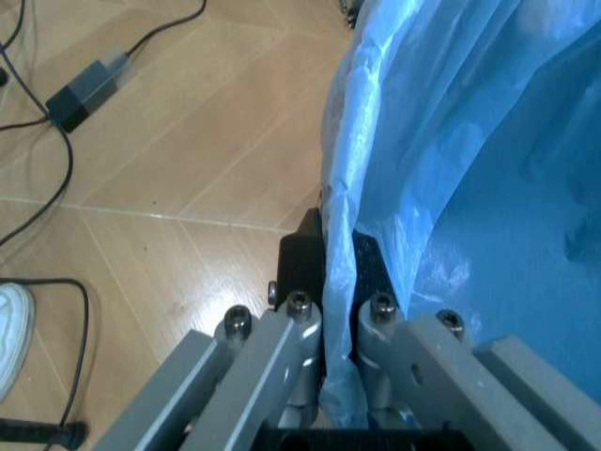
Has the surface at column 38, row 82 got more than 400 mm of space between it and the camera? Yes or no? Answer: yes
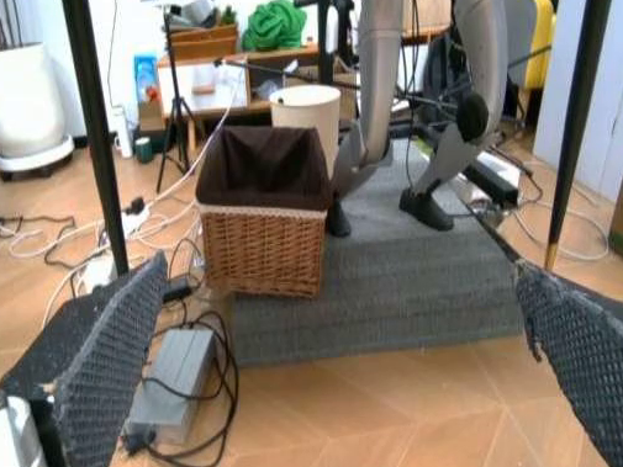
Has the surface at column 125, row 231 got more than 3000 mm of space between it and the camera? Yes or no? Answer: no
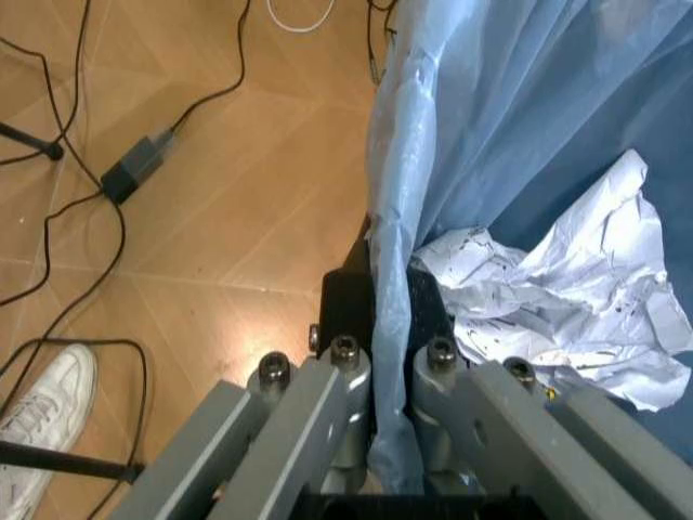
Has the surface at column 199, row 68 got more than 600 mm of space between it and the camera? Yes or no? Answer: yes
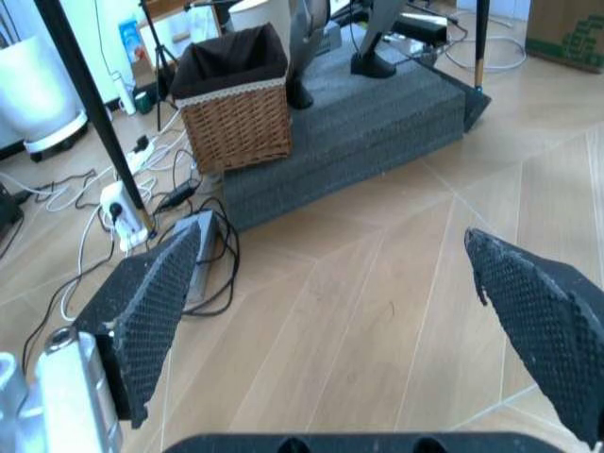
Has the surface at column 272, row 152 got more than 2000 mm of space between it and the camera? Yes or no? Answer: no
